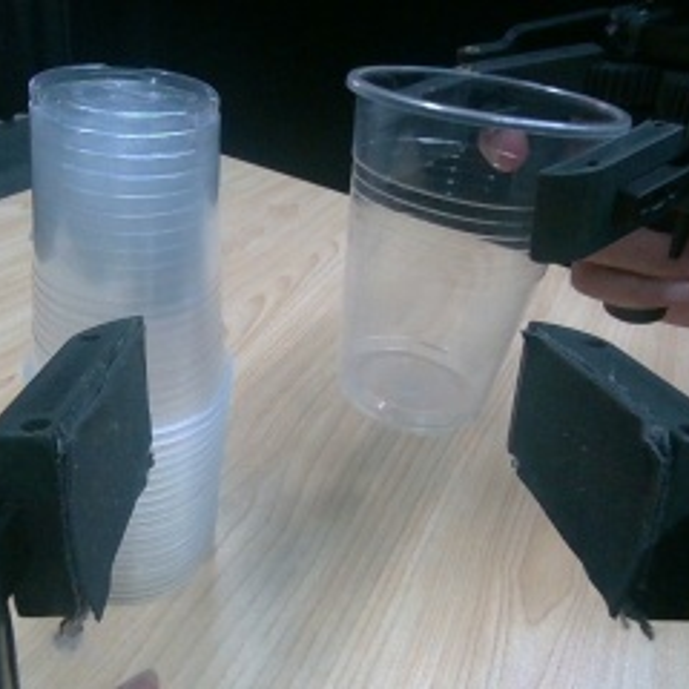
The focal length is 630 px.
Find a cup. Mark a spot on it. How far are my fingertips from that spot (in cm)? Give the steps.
Where the fingertips would meet: pixel (328, 386), depth: about 11.4 cm
Cup: pixel (460, 133), depth: about 14.5 cm
Ahead = object depth - fingertip depth = 14.5 - 11.4 = 3.1 cm
Right of the fingertips: about 3.4 cm
Down from the fingertips: about -5.7 cm
Distance = sqrt(ahead^2 + right^2 + down^2) = sqrt(3.1^2 + 3.4^2 + (-5.7)^2) = 7.3 cm
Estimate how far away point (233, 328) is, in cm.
40.9
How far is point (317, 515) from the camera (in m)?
0.291
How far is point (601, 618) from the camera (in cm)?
26.1
